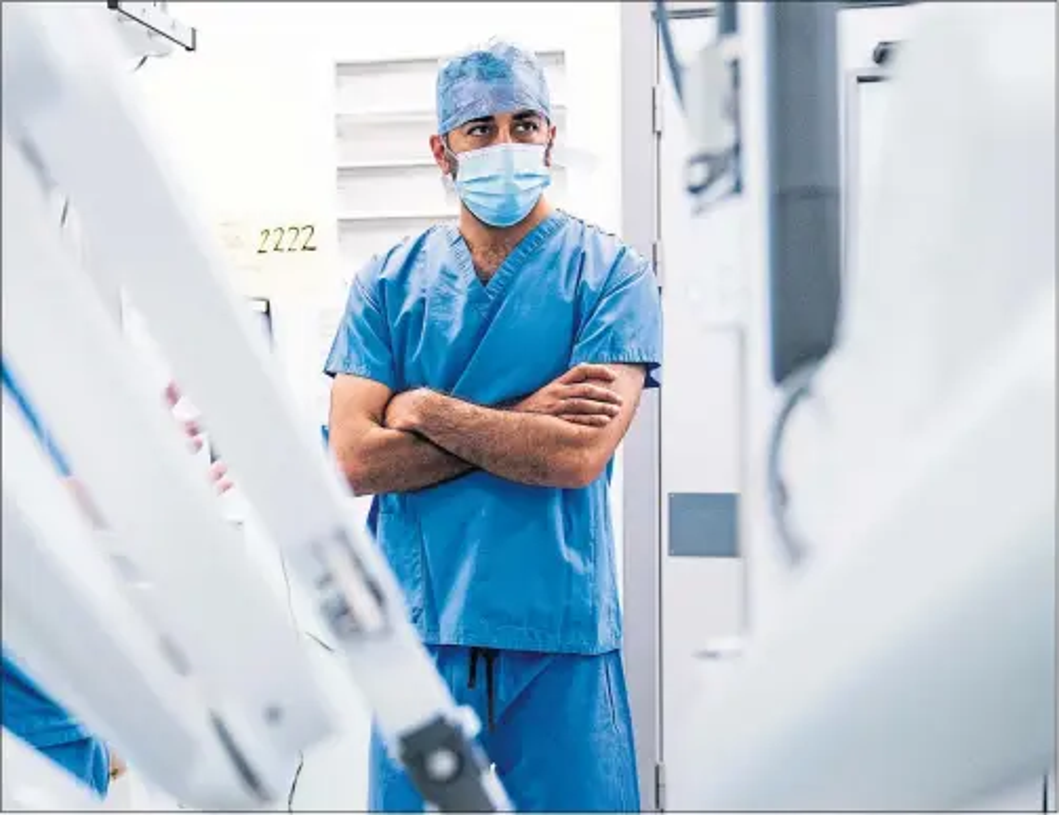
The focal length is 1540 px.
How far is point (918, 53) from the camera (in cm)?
135.5
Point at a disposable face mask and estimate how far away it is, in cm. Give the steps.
Pixel: (502, 182)
Edges: (460, 194), (546, 169)
Size in pixels = sqrt((546 - 460)^2 + (194 - 169)^2) = 90 px
Actual size ≈ 13.4 cm
Depth = focal length * actual size / size in pixels = 1540 * 13.4 / 90 = 229.3 cm
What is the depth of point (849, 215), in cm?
143.5
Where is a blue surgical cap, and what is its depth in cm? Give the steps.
Pixel: (489, 85)
Edges: (438, 97), (542, 74)
Size in pixels = sqrt((542 - 438)^2 + (97 - 74)^2) = 107 px
Actual size ≈ 15.7 cm
Depth = focal length * actual size / size in pixels = 1540 * 15.7 / 107 = 226.0 cm
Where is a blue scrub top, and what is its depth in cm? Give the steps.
Pixel: (502, 356)
Edges: (506, 647), (523, 239)
Size in pixels = sqrt((523 - 506)^2 + (647 - 239)^2) = 408 px
Actual size ≈ 61.0 cm
Depth = focal length * actual size / size in pixels = 1540 * 61.0 / 408 = 230.2 cm
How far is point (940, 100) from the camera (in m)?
1.337
